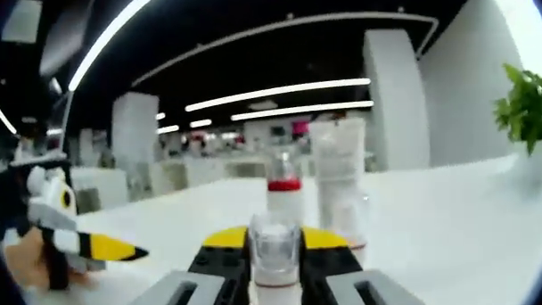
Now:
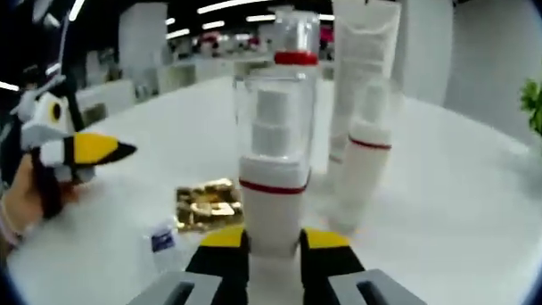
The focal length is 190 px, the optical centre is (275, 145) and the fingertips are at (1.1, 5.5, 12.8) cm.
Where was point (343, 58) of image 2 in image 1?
[321, 180]
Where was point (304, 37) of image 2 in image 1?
[289, 167]
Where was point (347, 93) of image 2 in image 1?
[328, 205]
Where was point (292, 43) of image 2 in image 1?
[280, 173]
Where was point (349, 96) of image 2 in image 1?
[330, 208]
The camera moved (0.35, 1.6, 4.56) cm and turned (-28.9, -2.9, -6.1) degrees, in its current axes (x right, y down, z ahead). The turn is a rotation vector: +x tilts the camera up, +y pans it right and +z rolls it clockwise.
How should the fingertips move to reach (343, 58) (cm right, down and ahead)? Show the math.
Match in image 1: (321, 180)
Lens distortion: too large to triangulate
Depth by eye ≈ 13.7 cm
Right of the camera ≈ 5.6 cm
Down from the camera ≈ -7.2 cm
Offset = (right, down, depth) − fingertips = (5.6, -7.2, 13.7) − (1.1, 5.5, 12.8) = (4.5, -12.7, 0.9) cm
Between the fingers? no
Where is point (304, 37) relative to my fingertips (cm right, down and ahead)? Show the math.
Match in image 1: (289, 167)
Lens distortion: too large to triangulate
Depth by eye ≈ 13.6 cm
Right of the camera ≈ 2.3 cm
Down from the camera ≈ -8.9 cm
Offset = (right, down, depth) − fingertips = (2.3, -8.9, 13.6) − (1.1, 5.5, 12.8) = (1.2, -14.4, 0.8) cm
Between the fingers? no
